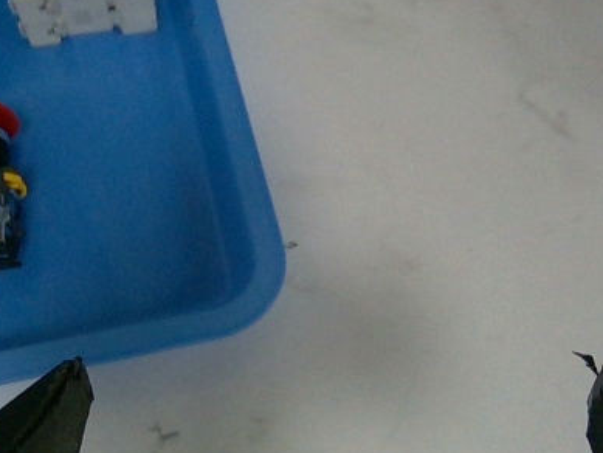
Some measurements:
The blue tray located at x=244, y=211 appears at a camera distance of 27.8 centimetres.
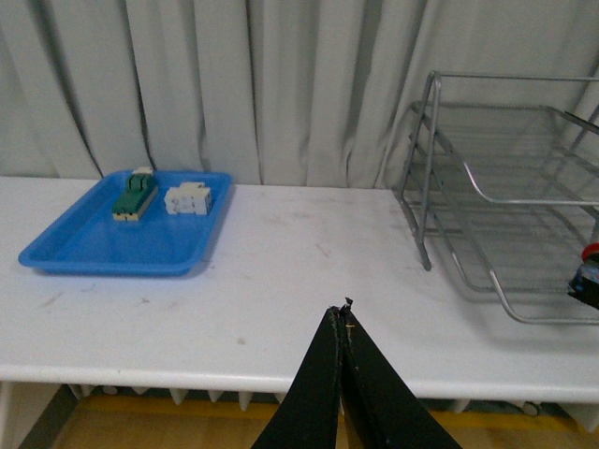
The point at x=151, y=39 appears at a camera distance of 61.3 centimetres.
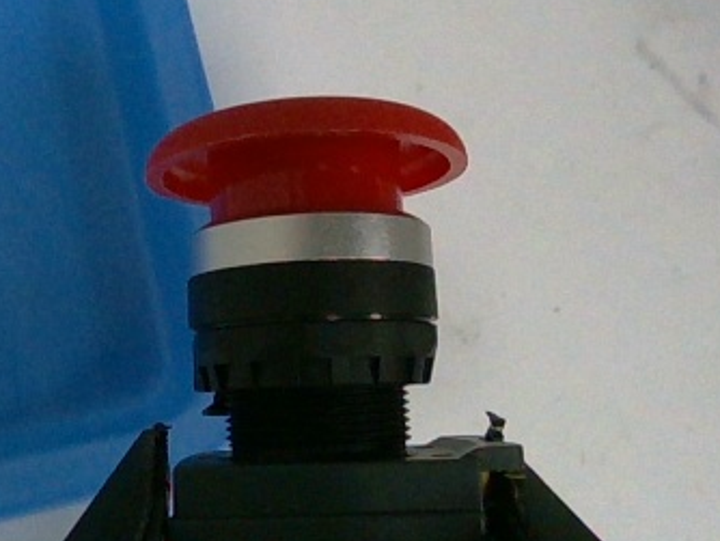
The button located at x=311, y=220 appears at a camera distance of 8.8 centimetres.
